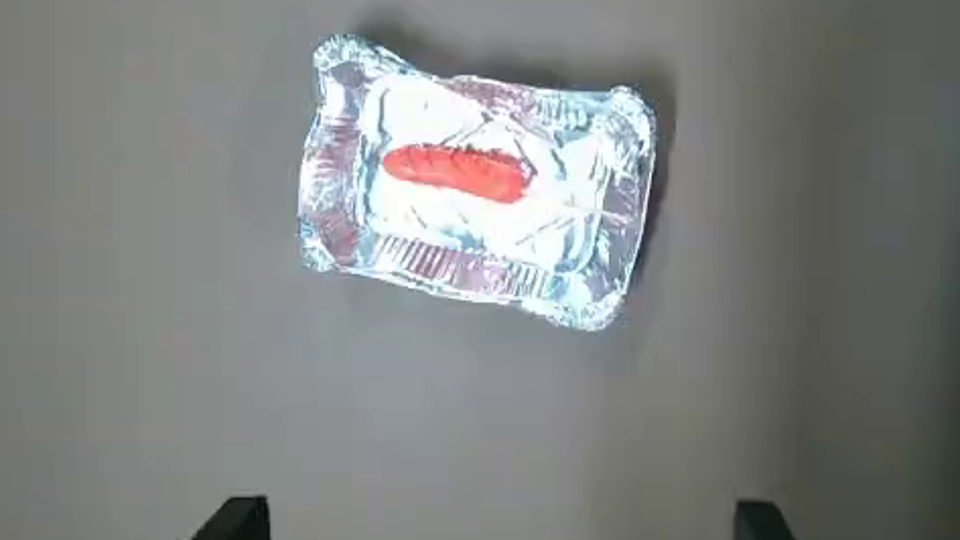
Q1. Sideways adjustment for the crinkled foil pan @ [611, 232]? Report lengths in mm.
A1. 43 to the right

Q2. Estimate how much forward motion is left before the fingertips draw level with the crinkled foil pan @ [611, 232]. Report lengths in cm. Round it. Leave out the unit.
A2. 38

